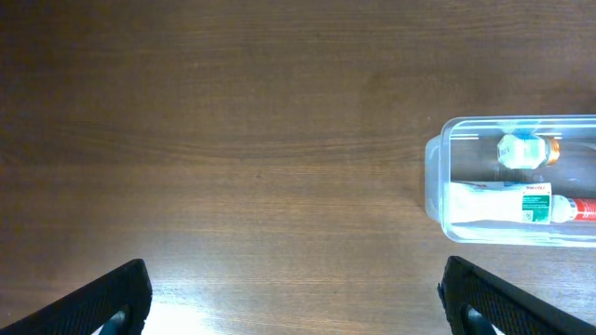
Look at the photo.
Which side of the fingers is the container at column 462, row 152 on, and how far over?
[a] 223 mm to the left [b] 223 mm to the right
[b]

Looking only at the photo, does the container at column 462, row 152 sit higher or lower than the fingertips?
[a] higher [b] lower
[a]

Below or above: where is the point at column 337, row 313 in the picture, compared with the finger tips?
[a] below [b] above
[a]

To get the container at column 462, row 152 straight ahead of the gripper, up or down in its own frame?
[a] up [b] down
[b]

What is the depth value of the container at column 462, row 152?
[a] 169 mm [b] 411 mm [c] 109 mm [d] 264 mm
[b]

